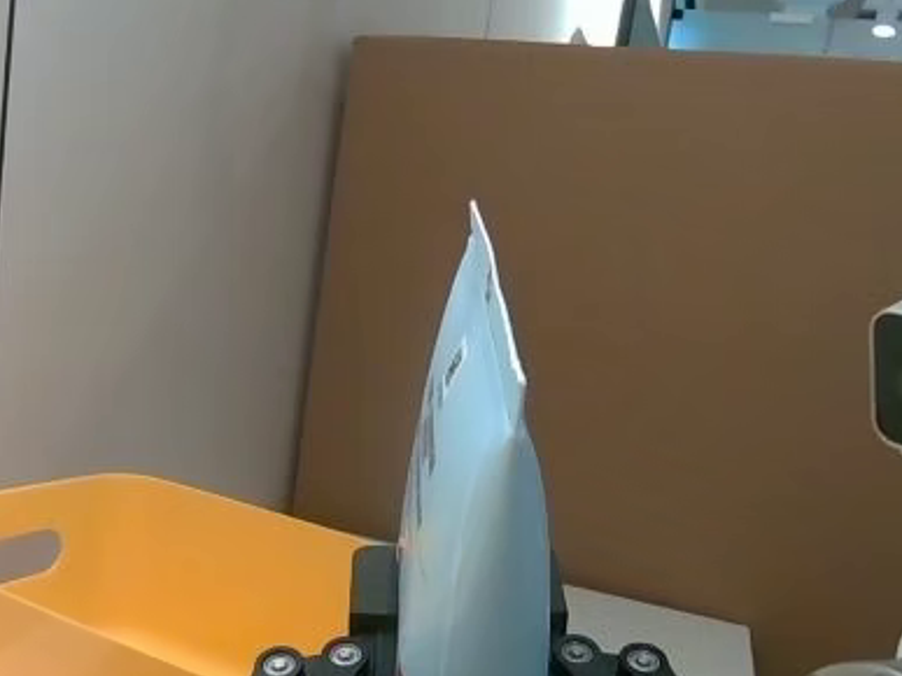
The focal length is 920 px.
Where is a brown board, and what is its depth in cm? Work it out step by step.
Location: (707, 220)
Edges: (713, 613), (749, 57)
Apparent size = sqrt((749 - 713)^2 + (613 - 57)^2) = 557 px
Real size: about 50.9 cm
Depth = focal length * real size / apparent size = 920 * 50.9 / 557 = 84.1 cm
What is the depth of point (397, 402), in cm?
96.5
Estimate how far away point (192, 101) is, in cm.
71.3
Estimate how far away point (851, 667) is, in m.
0.279
